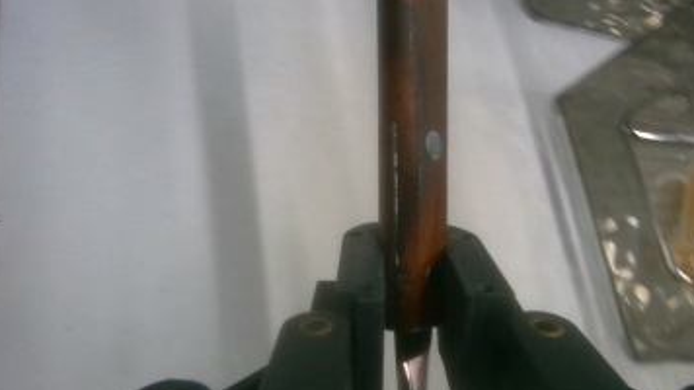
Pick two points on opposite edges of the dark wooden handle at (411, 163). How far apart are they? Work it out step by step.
True size ≈ 1.3 cm
Edge pixels: (381, 163), (445, 163)
Apparent size = 445 - 381 = 64 px
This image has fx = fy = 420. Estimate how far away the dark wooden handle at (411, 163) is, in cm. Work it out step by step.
Depth = focal length * true size / apparent size = 420 * 1.3 / 64 = 8.5 cm
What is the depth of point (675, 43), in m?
0.18
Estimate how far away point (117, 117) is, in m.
0.13
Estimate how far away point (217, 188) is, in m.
0.14
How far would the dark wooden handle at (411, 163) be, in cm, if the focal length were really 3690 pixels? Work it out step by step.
Depth = focal length * true size / apparent size = 3690 * 1.3 / 64 = 75.0 cm
